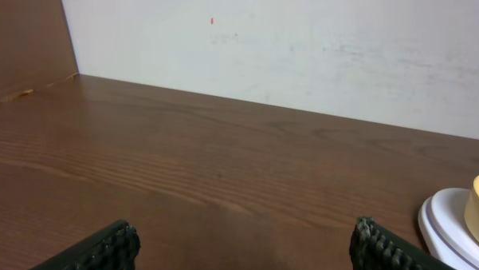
- In this picture, the white digital scale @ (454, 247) is left of the gripper or right?
a: right
b: left
- a: right
- Please tell me if, in the camera image, the end effector must shift up or down to be aimed at the white digital scale.
a: down
b: up
- a: down
- Where along the depth axis is the white digital scale, counting from the camera?
a: 27.0 cm
b: 12.6 cm
- a: 27.0 cm
